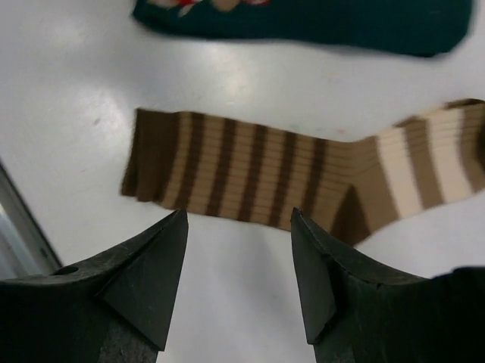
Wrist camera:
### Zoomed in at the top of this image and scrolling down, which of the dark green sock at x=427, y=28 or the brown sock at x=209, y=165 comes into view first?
the dark green sock

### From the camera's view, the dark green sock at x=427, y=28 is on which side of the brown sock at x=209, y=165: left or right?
right

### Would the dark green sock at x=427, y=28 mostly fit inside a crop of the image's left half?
no

